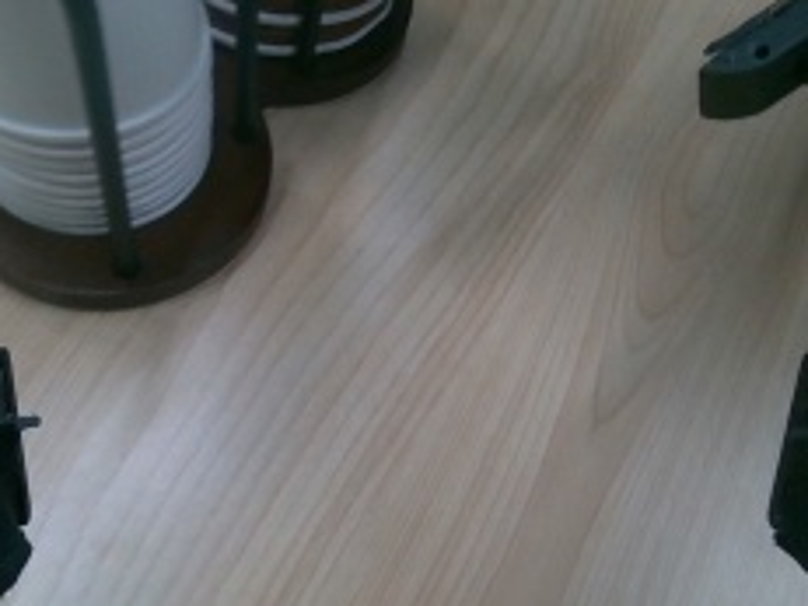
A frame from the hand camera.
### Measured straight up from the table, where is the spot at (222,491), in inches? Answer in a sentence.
Relative to the table, the height of the spot at (222,491) is 0.0 inches.

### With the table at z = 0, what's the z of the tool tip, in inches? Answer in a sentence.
To bring its tips level with the table, the hand must descend 4.4 inches.

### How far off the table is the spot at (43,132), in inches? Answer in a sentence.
Relative to the table, the height of the spot at (43,132) is 2.3 inches.

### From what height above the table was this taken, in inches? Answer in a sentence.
The camera is 8.5 inches above the table.

